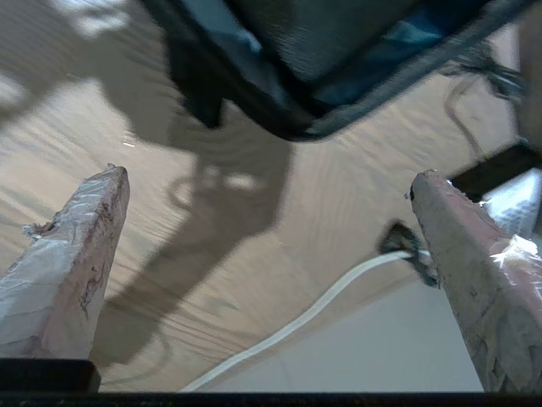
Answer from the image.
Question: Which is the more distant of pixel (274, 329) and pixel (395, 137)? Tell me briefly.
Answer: Probably pixel (274, 329).

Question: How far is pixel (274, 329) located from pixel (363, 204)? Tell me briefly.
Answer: Estimated: 322 millimeters.

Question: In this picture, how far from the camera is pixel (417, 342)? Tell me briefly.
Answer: Somewhere near 665 millimeters.

